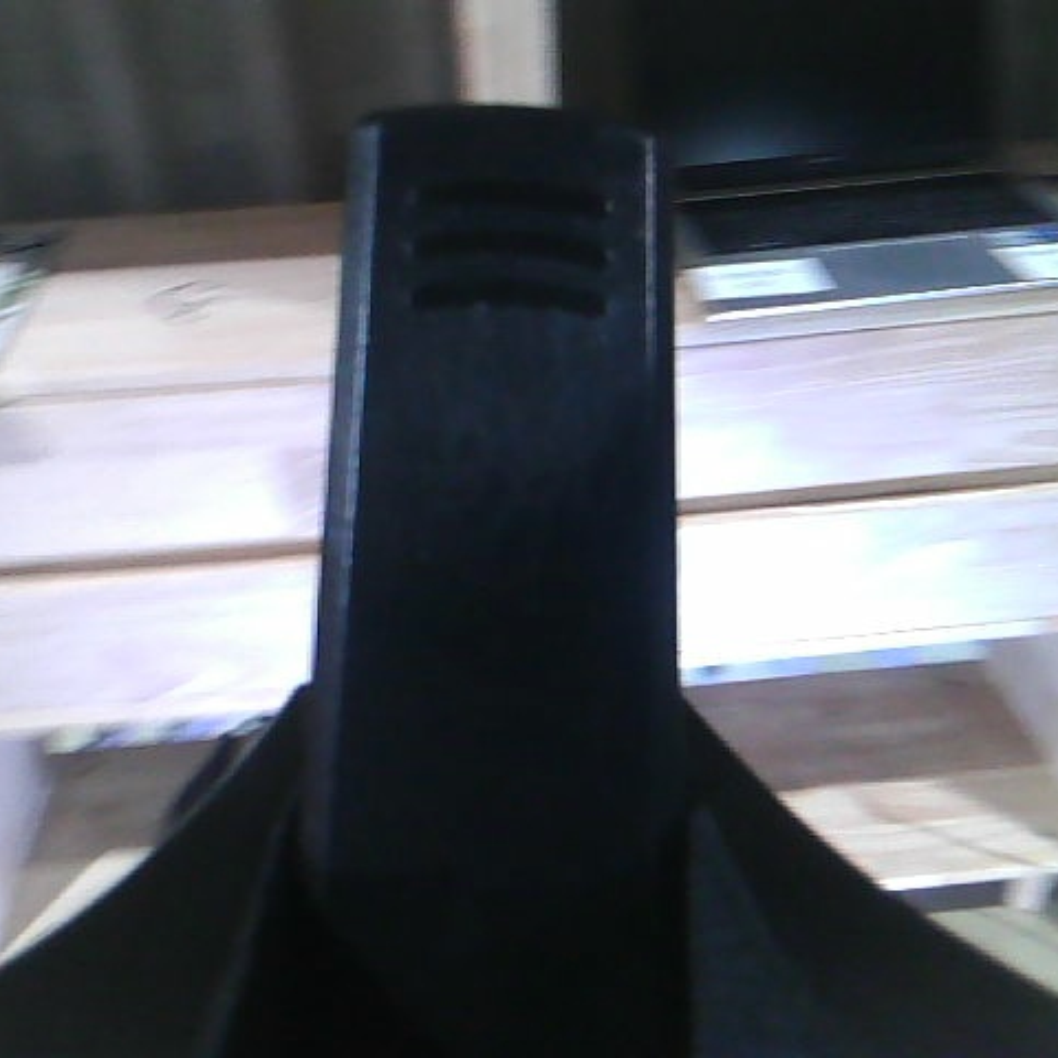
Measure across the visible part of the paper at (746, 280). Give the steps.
Physical size ≈ 9.6 cm
Endpoints: (696, 285), (830, 273)
Apparent size = √((830 - 696)² + (285 - 273)²) = 135 px
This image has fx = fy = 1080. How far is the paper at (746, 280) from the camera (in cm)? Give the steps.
Depth = focal length × physical size / apparent size = 1080 × 9.6 / 135 = 76.8 cm
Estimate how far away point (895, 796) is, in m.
0.995
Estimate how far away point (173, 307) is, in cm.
79.3
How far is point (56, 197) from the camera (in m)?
1.004
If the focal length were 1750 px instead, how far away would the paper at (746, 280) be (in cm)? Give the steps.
Depth = focal length × physical size / apparent size = 1750 × 9.6 / 135 = 124.4 cm
